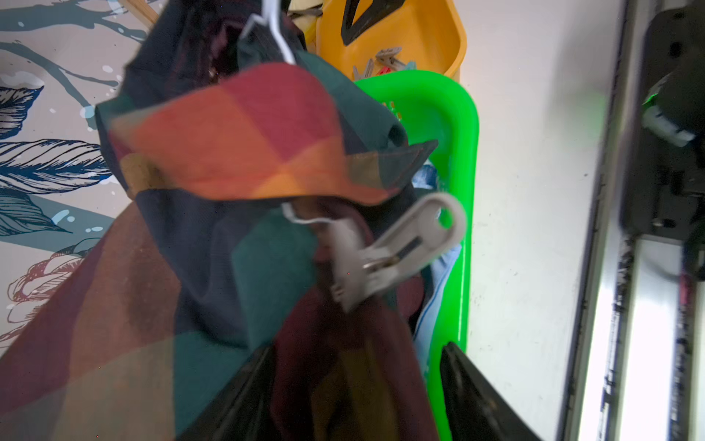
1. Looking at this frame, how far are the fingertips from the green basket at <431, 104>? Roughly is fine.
18 cm
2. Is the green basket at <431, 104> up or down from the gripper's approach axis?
up
